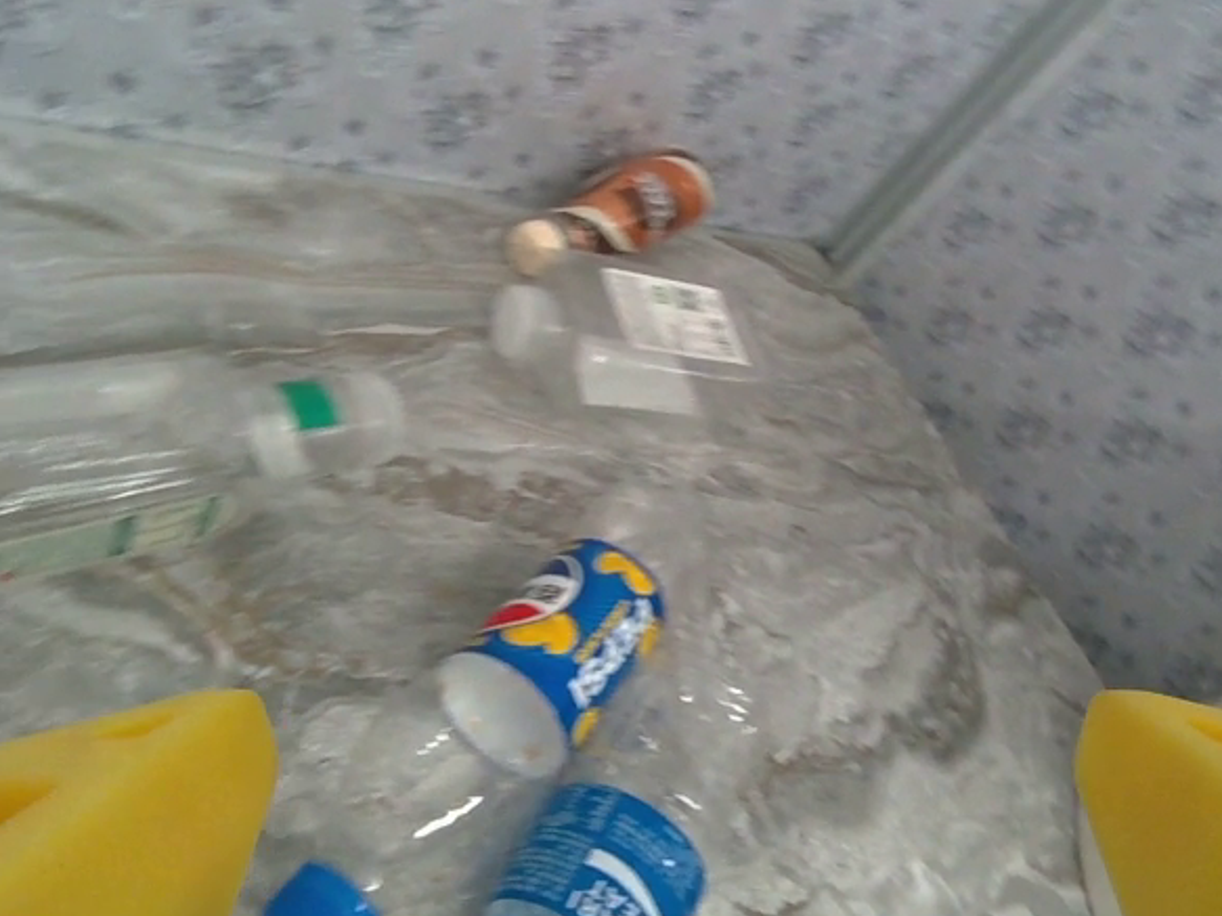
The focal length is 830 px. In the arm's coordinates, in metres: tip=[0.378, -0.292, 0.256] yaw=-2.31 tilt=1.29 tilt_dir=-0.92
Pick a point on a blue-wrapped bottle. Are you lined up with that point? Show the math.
Blue-wrapped bottle: pixel (594, 873)
Spot straight below the gripper: below the image
Gap right in the image ≈ 0.081 m
Gap up in the image ≈ 0.044 m
Image right, in the arm's axes = (cos(yaw), sin(yaw)) = (cos(-2.31), sin(-2.31)) = (-0.674, -0.739)
Image up, in the arm's axes = (-sin(yaw), cos(yaw)) = (0.739, -0.674)
Move = gap right × image right + gap up × image up = 0.081 × (-0.674, -0.739) + 0.044 × (0.739, -0.674) = (-0.022, -0.090) m
New position = tip + move = (0.378, -0.292) + (-0.022, -0.090) = (0.356, -0.382) m
Distance to move = √((-0.022)² + (-0.090)²) = 0.093 m
Lined up (within 0.02 m)? 0.093 ≥ 0.02, so no
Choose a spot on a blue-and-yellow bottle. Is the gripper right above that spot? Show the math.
Blue-and-yellow bottle: pixel (558, 648)
Spot straight below the gripper: below the image
Gap right in the image ≈ 0.058 m
Gap up in the image ≈ 0.114 m
Image right, in the arm's axes = (cos(yaw), sin(yaw)) = (cos(-2.31), sin(-2.31)) = (-0.674, -0.739)
Image up, in the arm's axes = (-sin(yaw), cos(yaw)) = (0.739, -0.674)
Move = gap right × image right + gap up × image up = 0.058 × (-0.674, -0.739) + 0.114 × (0.739, -0.674) = (0.045, -0.120) m
New position = tip + move = (0.378, -0.292) + (0.045, -0.120) = (0.423, -0.412) m
Distance to move = √(0.045² + (-0.120)²) = 0.128 m
Lined up (within 0.02 m)? 0.128 ≥ 0.02, so no
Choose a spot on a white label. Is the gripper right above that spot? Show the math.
White label: pixel (621, 344)
Spot straight below the gripper: below the image
Gap right in the image ≈ 0.077 m
Gap up in the image ≈ 0.302 m
Image right, in the arm's axes = (cos(yaw), sin(yaw)) = (cos(-2.31), sin(-2.31)) = (-0.674, -0.739)
Image up, in the arm's axes = (-sin(yaw), cos(yaw)) = (0.739, -0.674)
Move = gap right × image right + gap up × image up = 0.077 × (-0.674, -0.739) + 0.302 × (0.739, -0.674) = (0.171, -0.260) m
New position = tip + move = (0.378, -0.292) + (0.171, -0.260) = (0.549, -0.552) m
Distance to move = √(0.171² + (-0.260)²) = 0.311 m
Lined up (within 0.02 m)? 0.311 ≥ 0.02, so no
